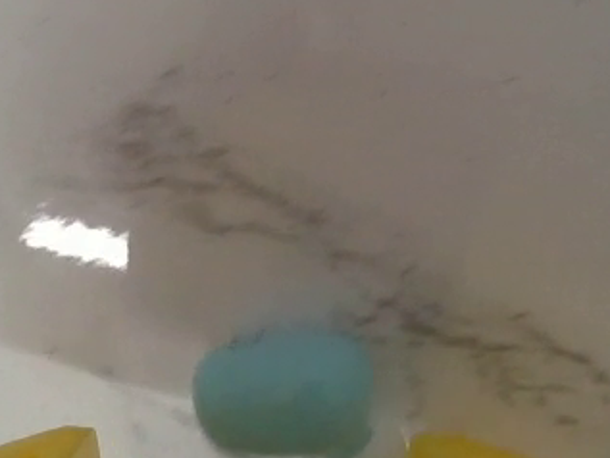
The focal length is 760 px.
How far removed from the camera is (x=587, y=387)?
0.305 ft

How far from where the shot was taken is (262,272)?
0.094 meters

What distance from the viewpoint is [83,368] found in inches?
4.16

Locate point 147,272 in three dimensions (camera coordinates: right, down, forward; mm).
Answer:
(-20, 6, 97)

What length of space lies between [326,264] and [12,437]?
5.8 centimetres

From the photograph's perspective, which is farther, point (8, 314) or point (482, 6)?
point (8, 314)

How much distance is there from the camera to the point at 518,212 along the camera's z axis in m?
0.086

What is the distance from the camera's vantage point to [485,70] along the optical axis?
0.080 m

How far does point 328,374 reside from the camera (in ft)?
0.311

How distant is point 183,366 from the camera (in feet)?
0.336

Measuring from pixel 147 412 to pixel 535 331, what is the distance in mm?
53

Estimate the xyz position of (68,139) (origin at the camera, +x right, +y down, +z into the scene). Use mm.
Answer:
(-29, -11, 92)

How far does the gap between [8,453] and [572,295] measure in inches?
2.56

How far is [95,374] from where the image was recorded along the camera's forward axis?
10.6 cm

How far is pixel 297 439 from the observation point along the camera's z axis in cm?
9.6

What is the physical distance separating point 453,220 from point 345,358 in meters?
0.022

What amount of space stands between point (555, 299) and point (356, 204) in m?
0.025

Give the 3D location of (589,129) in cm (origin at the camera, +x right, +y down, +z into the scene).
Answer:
(3.0, -1.0, 8.1)
